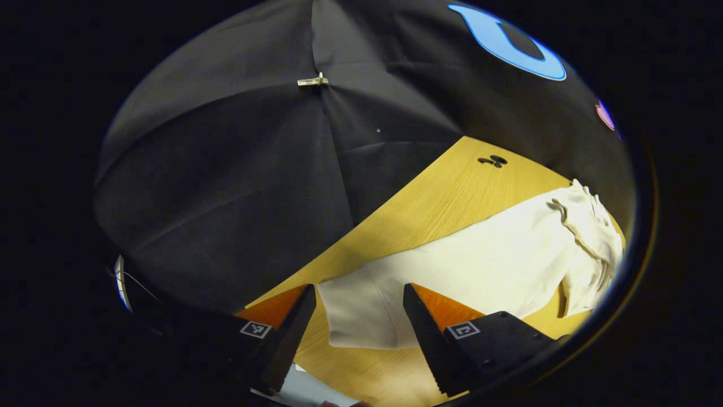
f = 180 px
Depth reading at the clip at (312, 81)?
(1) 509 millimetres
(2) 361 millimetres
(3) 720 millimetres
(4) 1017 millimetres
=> (2)
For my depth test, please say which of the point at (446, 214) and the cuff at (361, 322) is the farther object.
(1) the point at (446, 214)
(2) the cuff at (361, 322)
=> (1)
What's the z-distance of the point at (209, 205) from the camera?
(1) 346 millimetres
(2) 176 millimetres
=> (1)
